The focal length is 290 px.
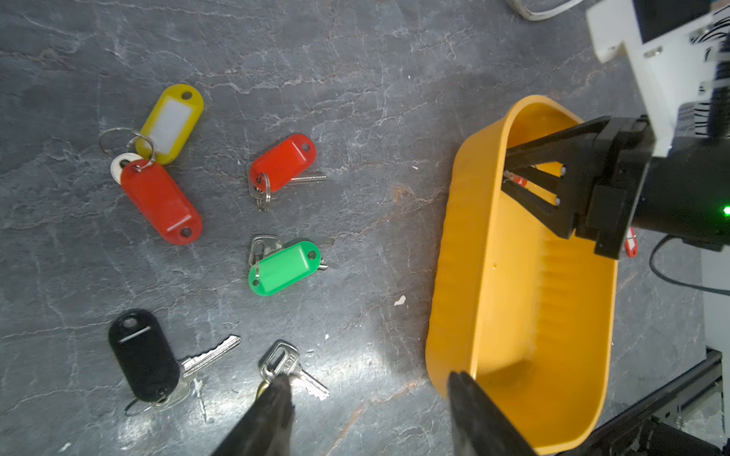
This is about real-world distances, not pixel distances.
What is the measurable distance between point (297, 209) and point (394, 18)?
171 mm

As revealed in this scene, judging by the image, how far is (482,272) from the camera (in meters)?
0.186

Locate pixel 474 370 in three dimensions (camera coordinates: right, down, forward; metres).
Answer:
(0.068, 0.083, 0.179)

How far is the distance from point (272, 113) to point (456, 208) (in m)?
0.154

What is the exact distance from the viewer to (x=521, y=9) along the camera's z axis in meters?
0.294

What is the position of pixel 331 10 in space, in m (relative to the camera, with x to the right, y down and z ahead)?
(-0.025, -0.152, 0.212)

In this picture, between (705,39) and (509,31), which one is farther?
(509,31)

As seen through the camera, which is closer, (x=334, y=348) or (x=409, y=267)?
(x=334, y=348)

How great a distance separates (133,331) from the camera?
0.160 m

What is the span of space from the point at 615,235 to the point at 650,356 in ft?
1.333

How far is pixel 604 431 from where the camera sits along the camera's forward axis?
0.358 meters

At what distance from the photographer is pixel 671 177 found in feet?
0.531

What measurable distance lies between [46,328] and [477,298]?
0.770 feet

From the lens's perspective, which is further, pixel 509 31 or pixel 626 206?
pixel 509 31

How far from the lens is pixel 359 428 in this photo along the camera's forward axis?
0.218m

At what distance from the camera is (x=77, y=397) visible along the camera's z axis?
151 mm

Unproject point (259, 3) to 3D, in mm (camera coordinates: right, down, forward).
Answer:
(-70, -141, 190)

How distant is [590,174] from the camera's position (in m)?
0.178

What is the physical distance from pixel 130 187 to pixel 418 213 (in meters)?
0.192

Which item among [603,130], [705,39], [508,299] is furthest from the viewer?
[508,299]

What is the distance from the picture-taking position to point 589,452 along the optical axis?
345 millimetres

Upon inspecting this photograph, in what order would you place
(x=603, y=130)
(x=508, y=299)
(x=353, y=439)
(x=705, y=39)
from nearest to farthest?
1. (x=705, y=39)
2. (x=603, y=130)
3. (x=353, y=439)
4. (x=508, y=299)

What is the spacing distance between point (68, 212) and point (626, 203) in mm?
302
